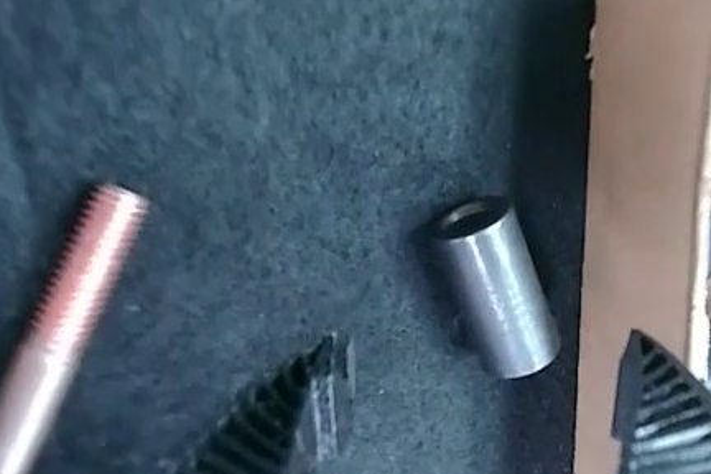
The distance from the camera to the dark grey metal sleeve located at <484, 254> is 16 cm.
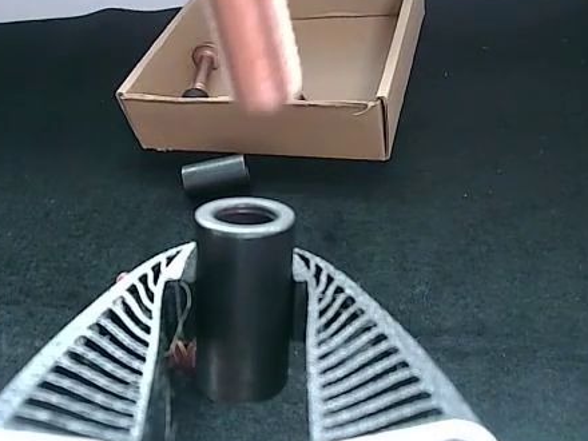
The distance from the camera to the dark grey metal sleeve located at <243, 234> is 11 cm.
